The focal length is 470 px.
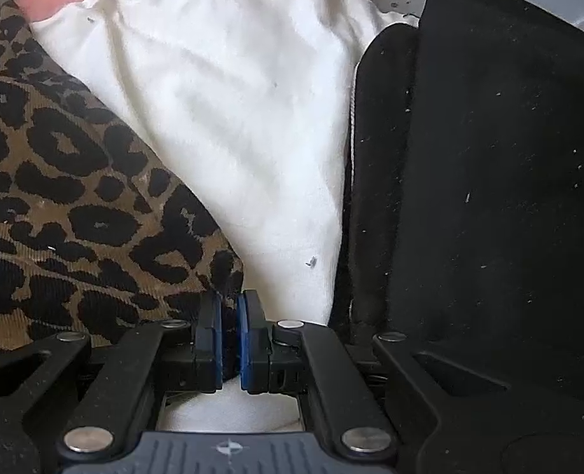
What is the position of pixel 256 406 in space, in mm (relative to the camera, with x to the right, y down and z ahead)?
(-12, 62, 164)

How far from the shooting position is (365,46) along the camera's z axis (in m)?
0.273

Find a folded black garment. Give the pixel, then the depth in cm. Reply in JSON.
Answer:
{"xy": [523, 205], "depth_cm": 20.7}

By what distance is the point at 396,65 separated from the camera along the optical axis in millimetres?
246

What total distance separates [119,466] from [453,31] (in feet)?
0.928

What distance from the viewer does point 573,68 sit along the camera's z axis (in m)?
0.269

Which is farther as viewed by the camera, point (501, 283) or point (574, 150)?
point (574, 150)

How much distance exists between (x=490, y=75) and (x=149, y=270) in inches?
8.32

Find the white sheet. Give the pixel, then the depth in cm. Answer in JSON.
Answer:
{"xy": [237, 78], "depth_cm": 23.6}

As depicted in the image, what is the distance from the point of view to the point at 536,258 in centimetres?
19.4

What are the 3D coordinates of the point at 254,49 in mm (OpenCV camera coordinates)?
(-19, -102, 245)

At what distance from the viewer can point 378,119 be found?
227 mm

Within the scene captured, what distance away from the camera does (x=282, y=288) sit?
19.1 cm

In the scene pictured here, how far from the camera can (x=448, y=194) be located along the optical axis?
0.669ft

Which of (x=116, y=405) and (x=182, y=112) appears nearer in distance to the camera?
(x=116, y=405)

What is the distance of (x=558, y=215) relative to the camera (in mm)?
210

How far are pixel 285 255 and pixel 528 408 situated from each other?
0.137m

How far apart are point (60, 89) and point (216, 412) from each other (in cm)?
16.3

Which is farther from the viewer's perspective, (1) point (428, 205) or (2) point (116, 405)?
(1) point (428, 205)
